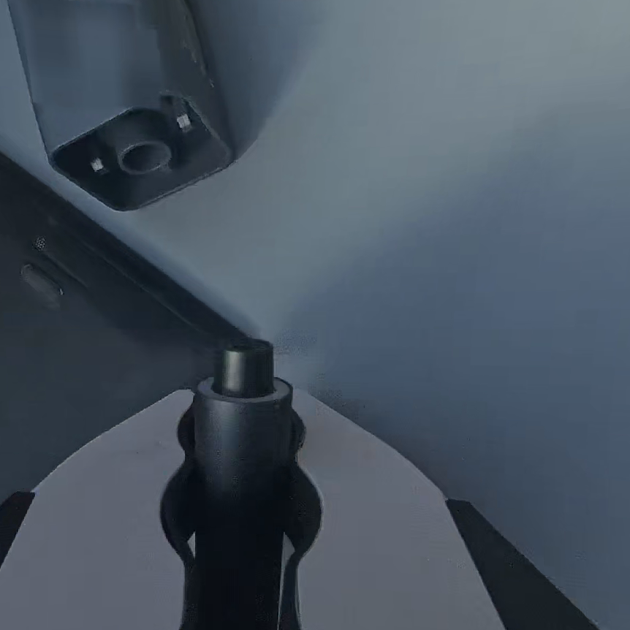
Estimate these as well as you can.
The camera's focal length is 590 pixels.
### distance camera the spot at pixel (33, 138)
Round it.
8 in.

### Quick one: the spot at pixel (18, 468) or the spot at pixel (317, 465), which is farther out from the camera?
The spot at pixel (18, 468) is more distant.

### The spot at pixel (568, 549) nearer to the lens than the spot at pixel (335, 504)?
Nope.

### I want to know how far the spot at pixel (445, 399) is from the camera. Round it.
6 in, roughly.

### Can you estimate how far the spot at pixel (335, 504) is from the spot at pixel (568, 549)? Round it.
My estimate is 3 in.

